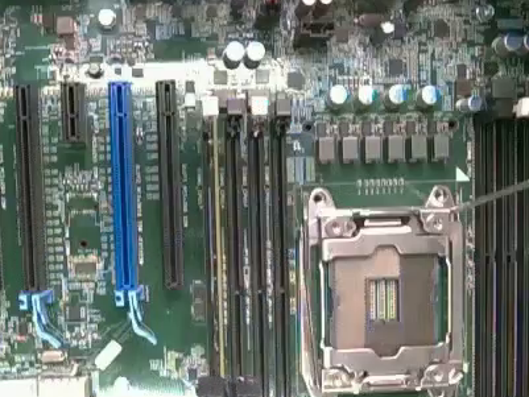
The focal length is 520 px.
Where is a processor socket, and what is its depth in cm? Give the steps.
Pixel: (380, 267)
Opposite edges: (379, 208), (383, 390)
Apparent size = sqrt((383 - 379)^2 + (390 - 208)^2) = 182 px
Actual size: about 8.4 cm
Depth = focal length * actual size / apparent size = 520 * 8.4 / 182 = 24.0 cm
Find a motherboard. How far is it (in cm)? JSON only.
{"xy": [213, 181], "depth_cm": 23.4}
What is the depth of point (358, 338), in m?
0.238
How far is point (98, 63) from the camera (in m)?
0.231
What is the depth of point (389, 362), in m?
0.237
